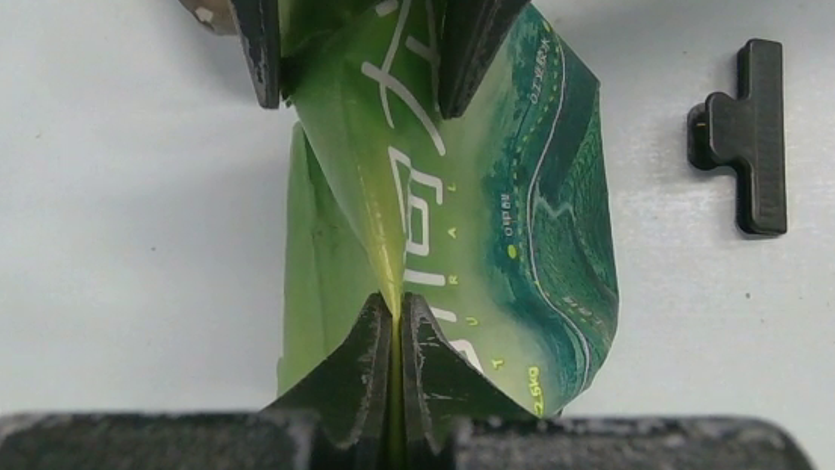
<question>For the black clip seen at 739,133, what's the left/right correction for the gripper? Round it.</question>
<answer>17 cm to the right.</answer>
<question>After a 20 cm push forward along its pointing axis, is the end effector still shy of the black clip seen at 739,133? True or false?</question>
<answer>False.</answer>
